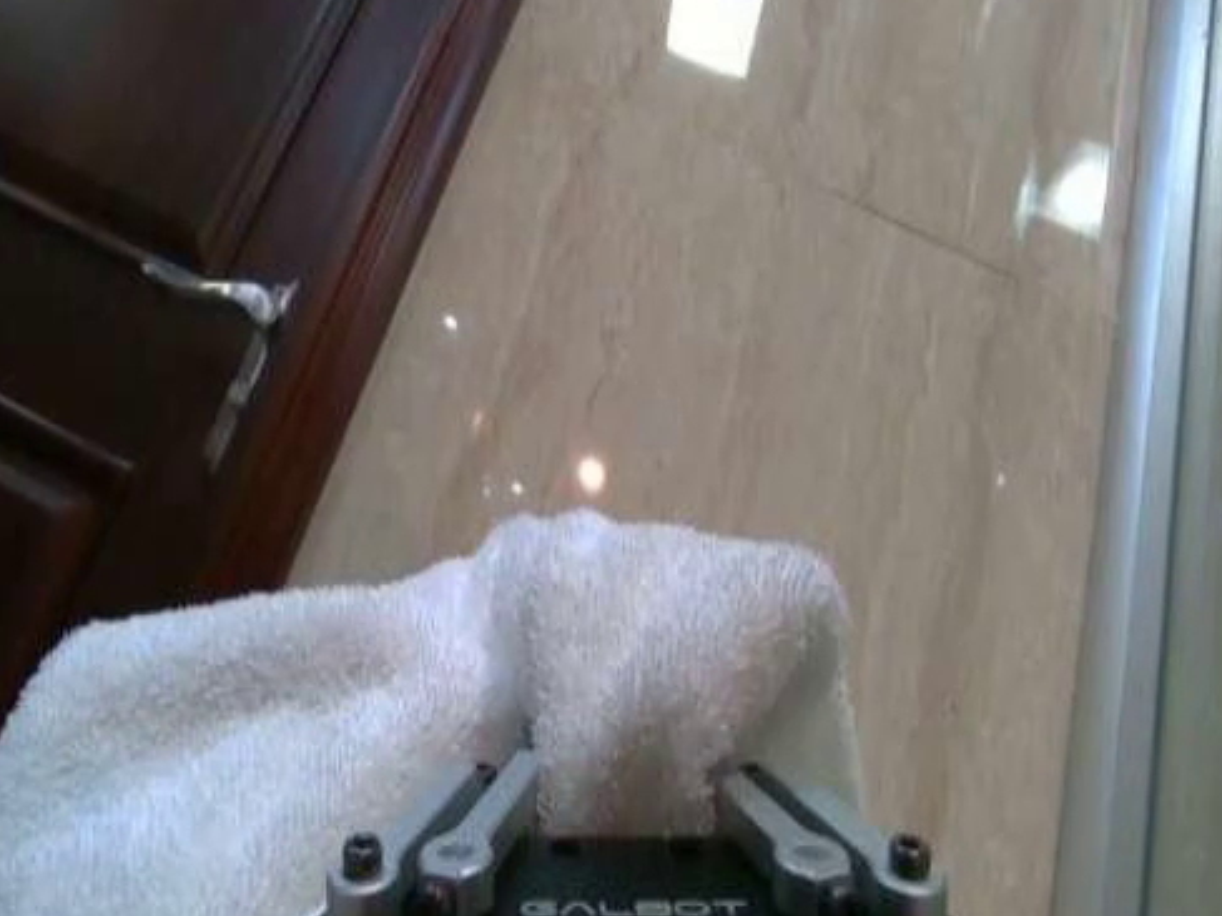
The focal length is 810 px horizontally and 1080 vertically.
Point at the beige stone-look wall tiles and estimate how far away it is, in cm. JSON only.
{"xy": [809, 314], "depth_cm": 62.1}
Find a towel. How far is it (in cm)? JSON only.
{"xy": [385, 718], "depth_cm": 19.1}
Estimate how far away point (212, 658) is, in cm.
20.7
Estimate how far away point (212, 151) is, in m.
0.758
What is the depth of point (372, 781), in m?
0.183
